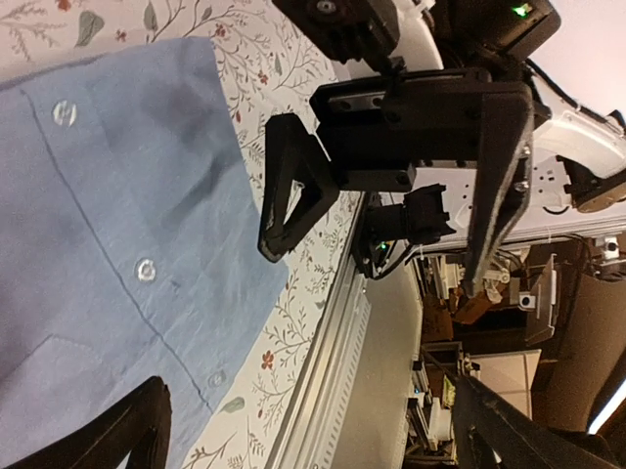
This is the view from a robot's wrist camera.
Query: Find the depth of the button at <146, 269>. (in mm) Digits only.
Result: 155
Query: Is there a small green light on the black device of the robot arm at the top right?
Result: Yes, it's lit green
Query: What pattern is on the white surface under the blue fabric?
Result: Flowers and leafy sprigs
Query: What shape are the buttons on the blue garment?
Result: Round
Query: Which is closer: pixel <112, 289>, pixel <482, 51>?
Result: pixel <112, 289>
